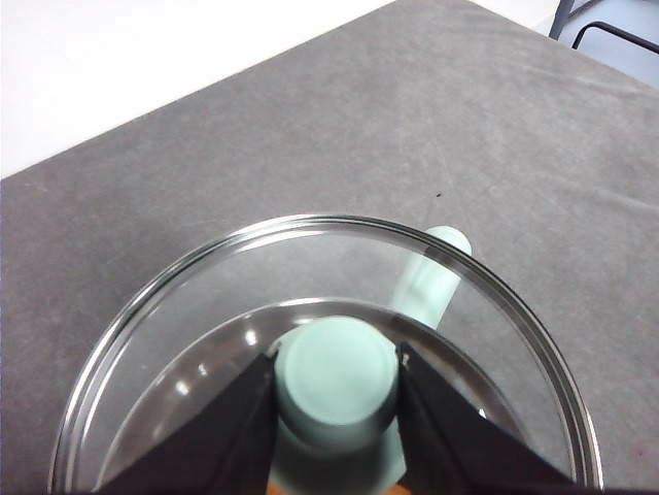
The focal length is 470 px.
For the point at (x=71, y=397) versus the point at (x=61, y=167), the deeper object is the point at (x=61, y=167).
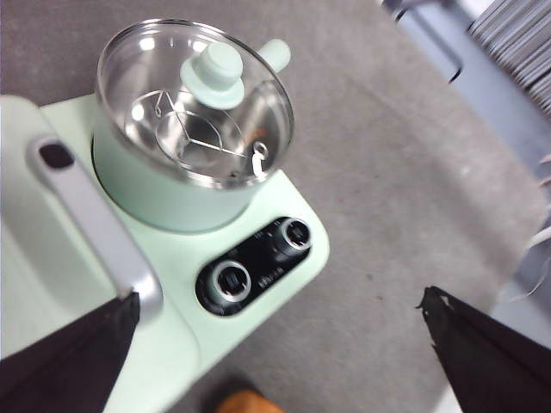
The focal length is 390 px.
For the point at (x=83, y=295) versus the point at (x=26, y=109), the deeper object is the point at (x=26, y=109).
